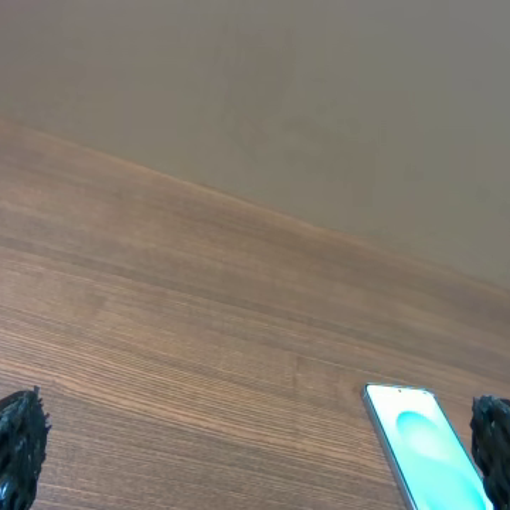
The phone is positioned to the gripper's right.
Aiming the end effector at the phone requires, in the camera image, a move down.
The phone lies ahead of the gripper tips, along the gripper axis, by 0.155 m.
